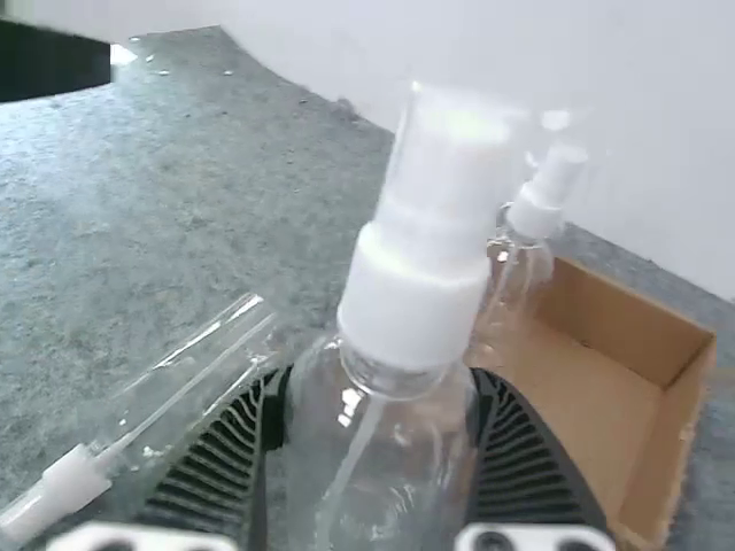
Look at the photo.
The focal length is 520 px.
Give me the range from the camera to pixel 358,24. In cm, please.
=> ~52.5 cm
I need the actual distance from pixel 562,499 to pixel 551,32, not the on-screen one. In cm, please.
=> ~42.0 cm
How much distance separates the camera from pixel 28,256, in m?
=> ~0.322 m
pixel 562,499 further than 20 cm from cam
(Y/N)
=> N
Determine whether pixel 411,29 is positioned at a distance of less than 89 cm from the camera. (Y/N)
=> Y
